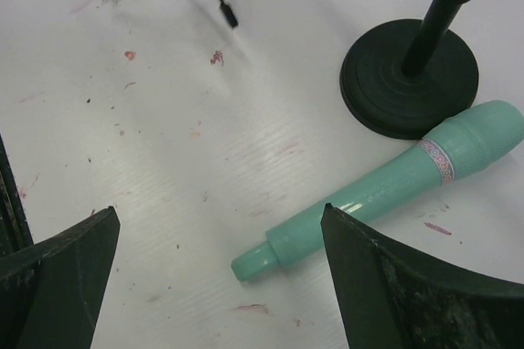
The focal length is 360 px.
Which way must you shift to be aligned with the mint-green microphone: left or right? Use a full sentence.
The lateral correction needed for the mint-green microphone is to the right.
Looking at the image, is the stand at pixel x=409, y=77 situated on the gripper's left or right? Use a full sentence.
Horizontally, the stand at pixel x=409, y=77 is offset from the gripper to the right.
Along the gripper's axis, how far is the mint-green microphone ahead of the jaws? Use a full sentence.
The along-axis distance from the fingertips to the mint-green microphone works out to 95 mm.
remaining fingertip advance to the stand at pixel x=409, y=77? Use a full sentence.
The forward distance from the fingertips along the approach axis to the stand at pixel x=409, y=77 is 166 mm.
